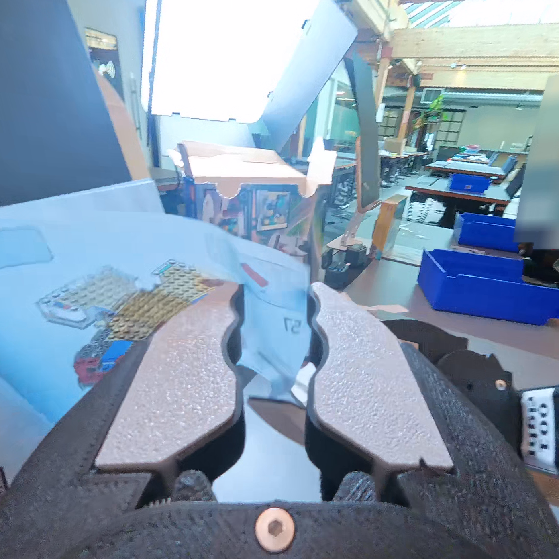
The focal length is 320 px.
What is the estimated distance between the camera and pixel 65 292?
5.22 inches

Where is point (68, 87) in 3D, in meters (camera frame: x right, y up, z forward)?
(-0.138, 0.122, 0.222)

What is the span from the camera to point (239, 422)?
70mm

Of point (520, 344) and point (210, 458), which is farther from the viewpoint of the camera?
point (520, 344)

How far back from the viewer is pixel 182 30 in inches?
17.19

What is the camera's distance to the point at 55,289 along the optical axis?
13.2 centimetres

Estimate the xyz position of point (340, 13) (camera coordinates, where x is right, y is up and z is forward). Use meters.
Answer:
(0.076, 0.332, 0.446)

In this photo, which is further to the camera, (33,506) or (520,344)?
(520,344)

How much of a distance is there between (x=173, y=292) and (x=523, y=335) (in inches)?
32.96

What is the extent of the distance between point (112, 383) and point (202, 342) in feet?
0.082

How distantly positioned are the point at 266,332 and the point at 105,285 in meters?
0.071

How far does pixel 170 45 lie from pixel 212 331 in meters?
0.486

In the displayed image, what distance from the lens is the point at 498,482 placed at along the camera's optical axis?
57 mm

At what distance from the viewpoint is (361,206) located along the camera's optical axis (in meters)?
1.077

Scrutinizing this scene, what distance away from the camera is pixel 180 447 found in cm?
6.2

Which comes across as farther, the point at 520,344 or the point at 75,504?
the point at 520,344

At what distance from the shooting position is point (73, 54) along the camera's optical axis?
22.9 centimetres
